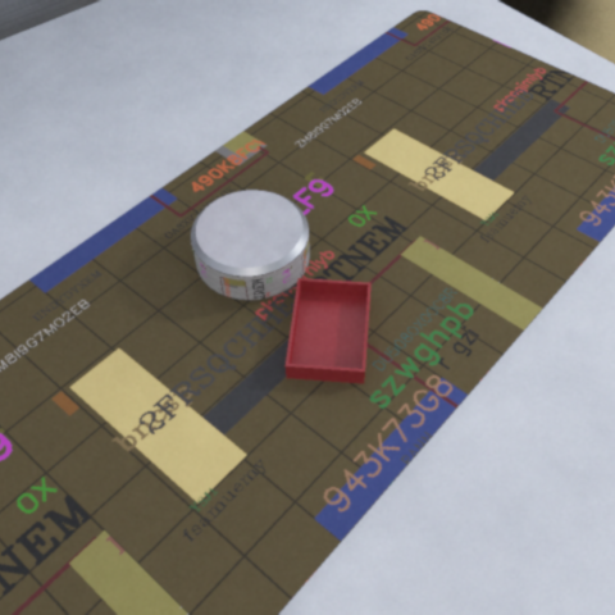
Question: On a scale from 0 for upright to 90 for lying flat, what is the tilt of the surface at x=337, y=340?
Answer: 90 deg.

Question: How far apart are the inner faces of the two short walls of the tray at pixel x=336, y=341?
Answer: 71 mm.

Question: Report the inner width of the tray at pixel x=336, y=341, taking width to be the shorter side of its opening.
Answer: 48 mm.

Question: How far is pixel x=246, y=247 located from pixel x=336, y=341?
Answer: 91 mm.

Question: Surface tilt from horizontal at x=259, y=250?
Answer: 0 deg.

